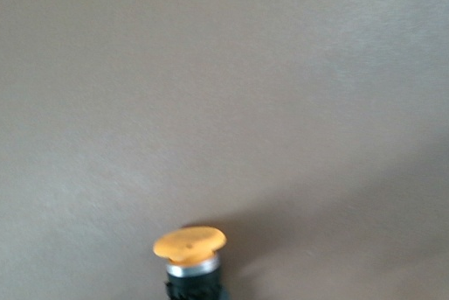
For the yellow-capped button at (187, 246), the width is 3.6 cm.
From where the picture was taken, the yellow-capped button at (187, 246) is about 18.0 cm away.
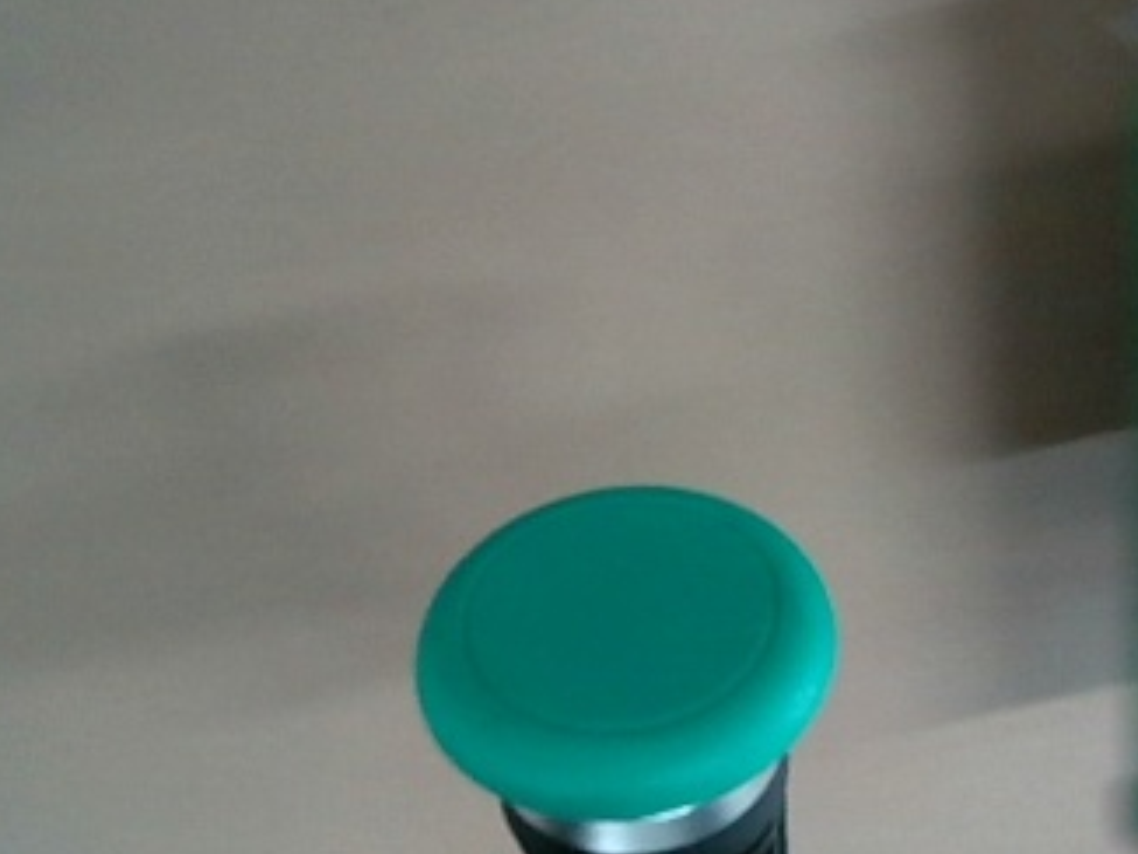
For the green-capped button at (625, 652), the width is 3.8 cm.
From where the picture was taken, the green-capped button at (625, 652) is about 12.0 cm away.
